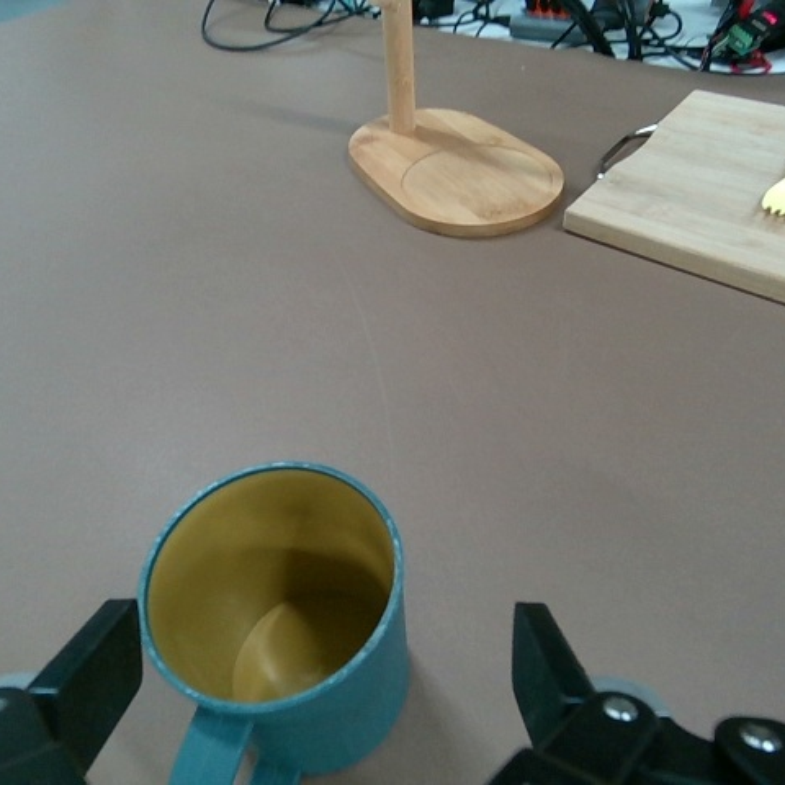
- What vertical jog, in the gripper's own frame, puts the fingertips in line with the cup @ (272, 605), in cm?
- Down by 4.0 centimeters
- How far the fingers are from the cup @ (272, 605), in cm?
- 12.6 centimeters
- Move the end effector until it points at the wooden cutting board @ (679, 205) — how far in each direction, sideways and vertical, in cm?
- Right by 23.1 centimeters, then up by 17.4 centimeters
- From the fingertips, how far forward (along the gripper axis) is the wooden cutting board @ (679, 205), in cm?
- 29.8 centimeters
